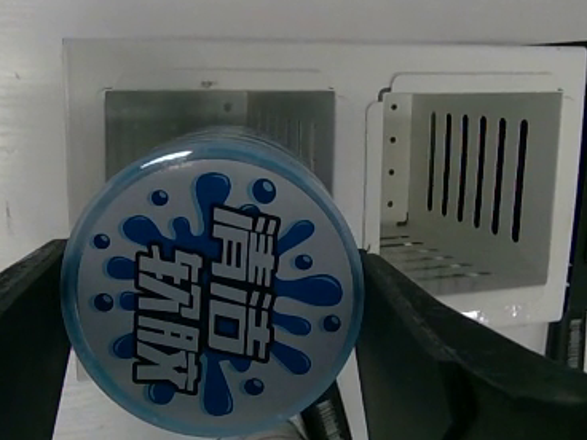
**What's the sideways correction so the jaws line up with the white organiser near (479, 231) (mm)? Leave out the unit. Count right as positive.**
+111

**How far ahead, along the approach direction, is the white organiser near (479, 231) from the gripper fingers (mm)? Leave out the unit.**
80

